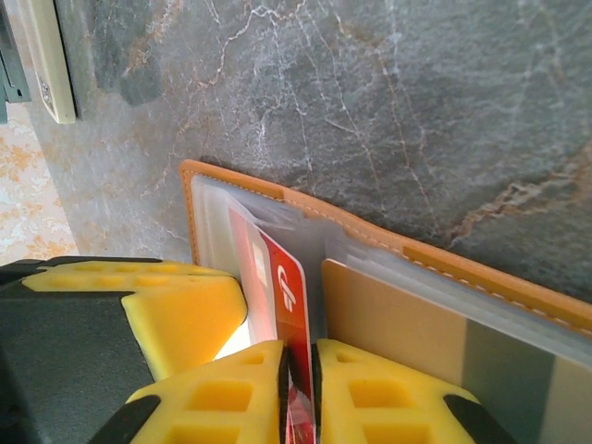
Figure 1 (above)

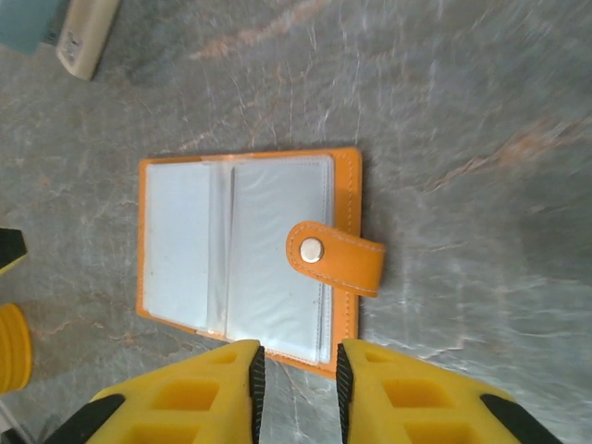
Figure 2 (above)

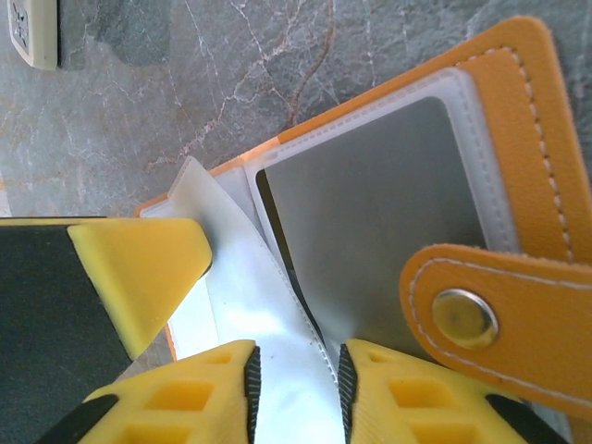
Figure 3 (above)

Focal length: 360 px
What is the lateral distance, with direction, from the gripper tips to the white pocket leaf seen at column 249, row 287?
Left 0.015 m.
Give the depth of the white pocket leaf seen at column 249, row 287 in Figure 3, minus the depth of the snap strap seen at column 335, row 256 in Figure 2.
-0.029 m.
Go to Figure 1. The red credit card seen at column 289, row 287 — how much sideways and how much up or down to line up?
Left 0.003 m, then up 0.022 m.
